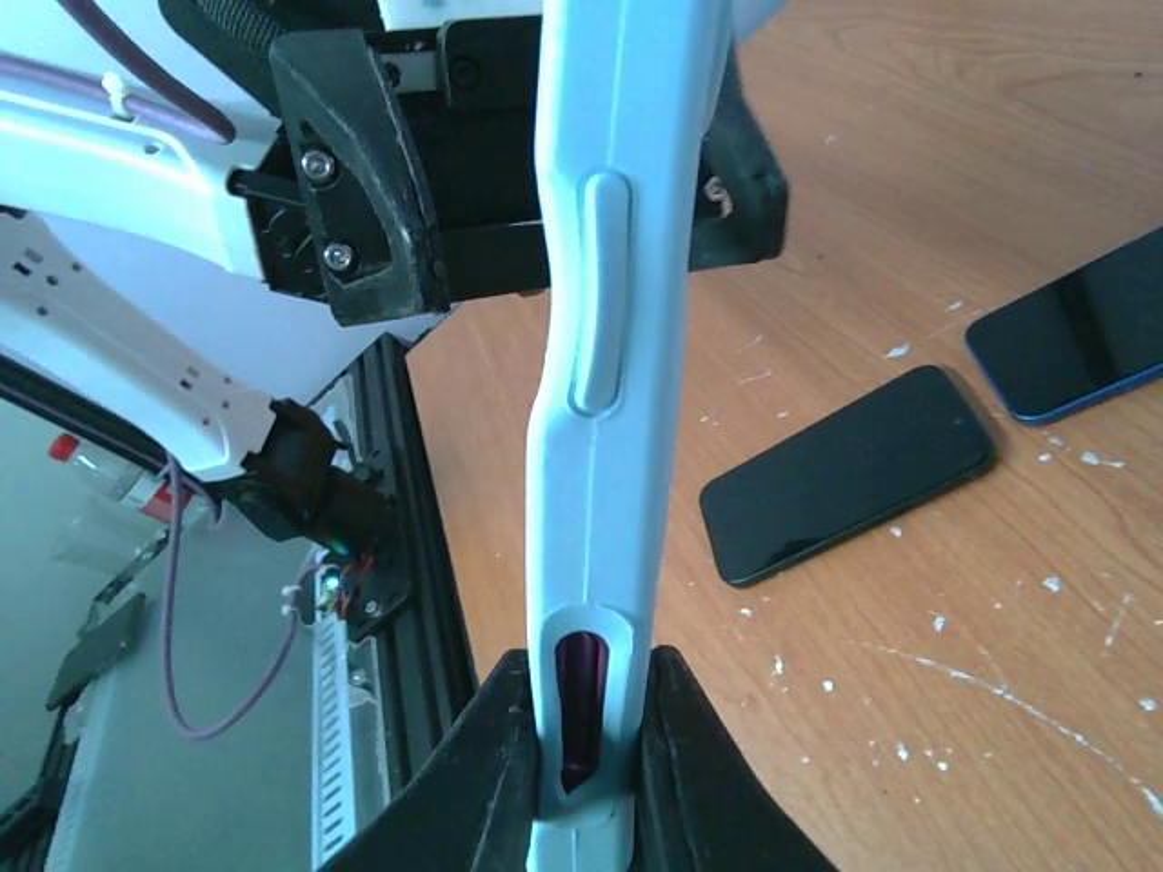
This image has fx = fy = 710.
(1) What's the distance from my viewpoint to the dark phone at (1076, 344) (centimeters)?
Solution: I'd say 32.4 cm.
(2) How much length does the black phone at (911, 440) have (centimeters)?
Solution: I'd say 14.5 cm.
